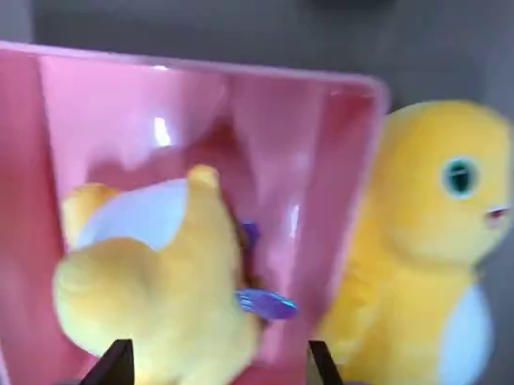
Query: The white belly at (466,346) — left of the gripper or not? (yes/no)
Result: no
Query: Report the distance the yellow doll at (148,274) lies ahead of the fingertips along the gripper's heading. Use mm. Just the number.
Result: 62
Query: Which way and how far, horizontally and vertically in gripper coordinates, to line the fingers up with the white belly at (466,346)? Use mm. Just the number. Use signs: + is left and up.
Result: -158, -37
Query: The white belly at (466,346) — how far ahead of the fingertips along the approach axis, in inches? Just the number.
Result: 3.5
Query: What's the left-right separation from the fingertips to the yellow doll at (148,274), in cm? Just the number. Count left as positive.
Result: +4.8
